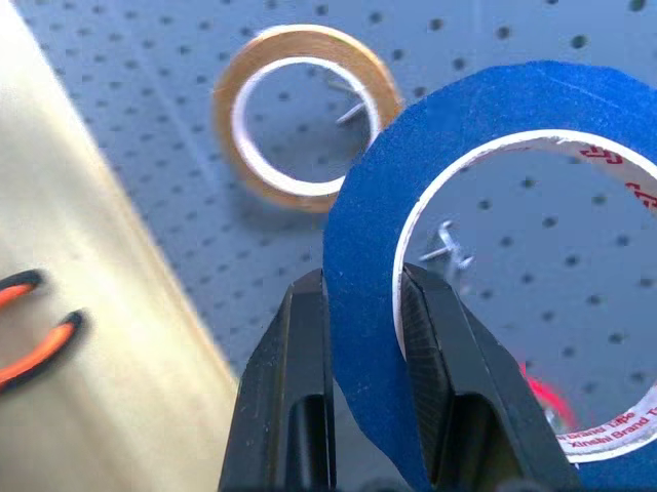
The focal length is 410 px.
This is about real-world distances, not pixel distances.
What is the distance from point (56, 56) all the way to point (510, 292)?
375 mm

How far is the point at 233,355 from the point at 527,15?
12.09 inches

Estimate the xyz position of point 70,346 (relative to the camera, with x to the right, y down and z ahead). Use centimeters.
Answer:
(-17.4, 7.0, 27.7)

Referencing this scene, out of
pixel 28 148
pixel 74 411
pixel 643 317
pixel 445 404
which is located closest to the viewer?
pixel 445 404

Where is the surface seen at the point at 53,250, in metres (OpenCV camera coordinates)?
(-0.196, 0.003, 0.293)

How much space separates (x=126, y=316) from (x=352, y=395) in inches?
10.86

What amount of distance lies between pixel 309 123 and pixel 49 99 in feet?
0.789

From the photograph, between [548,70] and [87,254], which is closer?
[548,70]

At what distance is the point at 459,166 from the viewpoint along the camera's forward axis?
0.096m

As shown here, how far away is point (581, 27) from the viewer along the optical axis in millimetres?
186

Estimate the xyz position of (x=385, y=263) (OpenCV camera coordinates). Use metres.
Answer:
(0.014, 0.004, 0.094)

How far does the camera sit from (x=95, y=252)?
1.034 feet

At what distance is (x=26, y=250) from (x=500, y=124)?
0.311m

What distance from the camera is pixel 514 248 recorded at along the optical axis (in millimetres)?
221

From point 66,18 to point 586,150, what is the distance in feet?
1.188

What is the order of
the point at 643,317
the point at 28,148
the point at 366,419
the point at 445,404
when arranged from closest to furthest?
the point at 445,404 < the point at 366,419 < the point at 643,317 < the point at 28,148

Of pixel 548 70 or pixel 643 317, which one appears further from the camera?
pixel 643 317

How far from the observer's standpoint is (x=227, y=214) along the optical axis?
0.299m

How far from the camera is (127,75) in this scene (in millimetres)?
296

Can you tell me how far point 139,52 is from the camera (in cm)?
28.5

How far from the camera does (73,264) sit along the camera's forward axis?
0.299 metres

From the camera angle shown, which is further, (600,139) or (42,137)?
(42,137)

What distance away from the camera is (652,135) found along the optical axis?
3.65 inches
